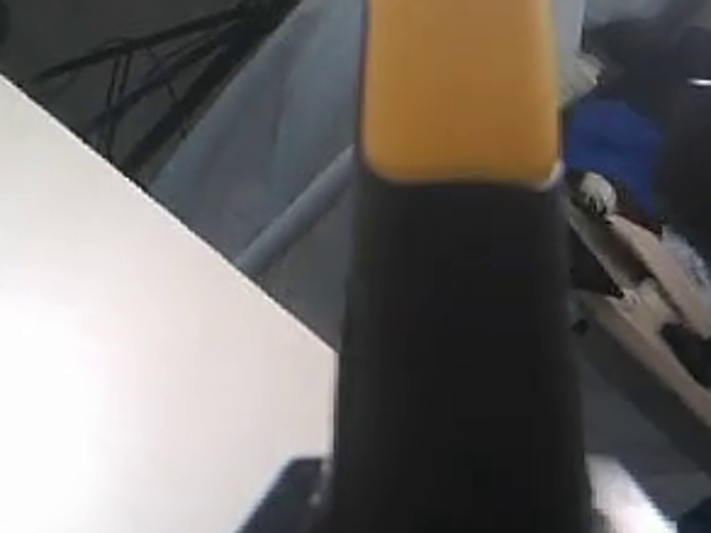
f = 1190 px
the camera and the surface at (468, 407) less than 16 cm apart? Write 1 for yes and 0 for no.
1
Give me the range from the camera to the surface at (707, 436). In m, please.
1.574 m
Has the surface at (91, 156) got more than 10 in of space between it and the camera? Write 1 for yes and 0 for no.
1
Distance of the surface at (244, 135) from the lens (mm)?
2165 mm
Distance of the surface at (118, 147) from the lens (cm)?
226.9 cm
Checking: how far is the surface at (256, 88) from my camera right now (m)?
2.135 m
